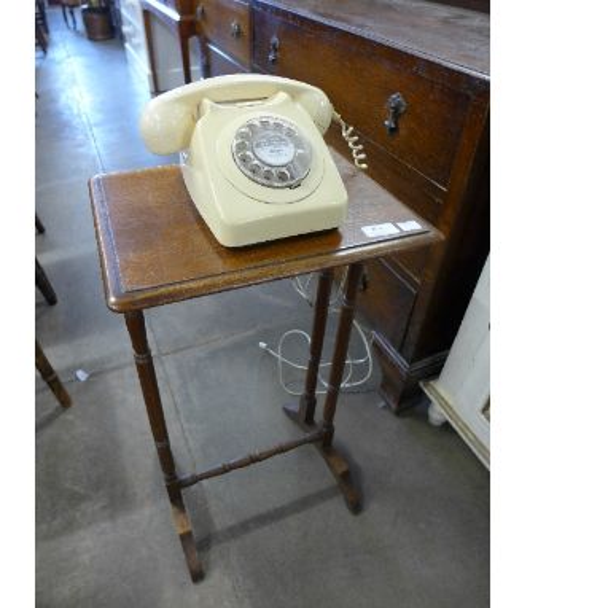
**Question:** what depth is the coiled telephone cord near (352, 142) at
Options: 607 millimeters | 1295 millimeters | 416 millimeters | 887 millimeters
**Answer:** 887 millimeters

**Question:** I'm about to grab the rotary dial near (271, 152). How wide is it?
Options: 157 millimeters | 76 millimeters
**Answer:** 76 millimeters

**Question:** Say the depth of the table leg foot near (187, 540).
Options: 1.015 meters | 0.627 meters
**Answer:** 1.015 meters

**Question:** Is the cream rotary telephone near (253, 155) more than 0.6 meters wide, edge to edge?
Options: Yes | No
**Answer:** No

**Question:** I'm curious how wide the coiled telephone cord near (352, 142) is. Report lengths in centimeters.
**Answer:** 1.3 centimeters

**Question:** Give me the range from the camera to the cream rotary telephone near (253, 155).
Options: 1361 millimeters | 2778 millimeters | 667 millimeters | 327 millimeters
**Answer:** 667 millimeters

